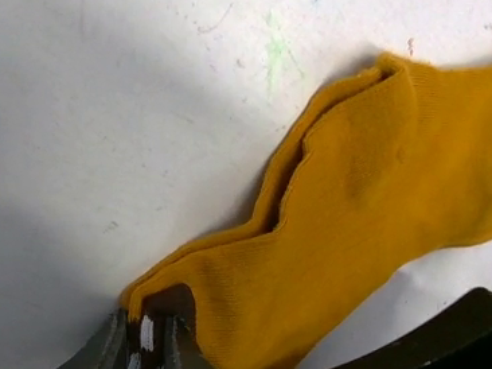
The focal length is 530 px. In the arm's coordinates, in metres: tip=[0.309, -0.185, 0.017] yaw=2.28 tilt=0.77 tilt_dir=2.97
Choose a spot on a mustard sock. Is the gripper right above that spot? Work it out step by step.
Mustard sock: pixel (410, 159)
Where the gripper would land: (147, 327)
Offset right in the image ≈ 0.114 m
Offset up in the image ≈ 0.034 m
Image right, in the arm's axes = (cos(yaw), sin(yaw)) = (cos(2.28), sin(2.28)) = (-0.651, 0.759)
Image up, in the arm's axes = (-sin(yaw), cos(yaw)) = (-0.759, -0.651)
Move = offset right · image right + offset up · image up = 0.114 · (-0.651, 0.759) + 0.034 · (-0.759, -0.651) = (-0.100, 0.064) m
New position = tip + move = (0.309, -0.185) + (-0.100, 0.064) = (0.209, -0.121) m
Distance to move = √((-0.100)² + 0.064²) = 0.119 m
Lined up (within 0.02 m)? 0.119 ≥ 0.02, so no
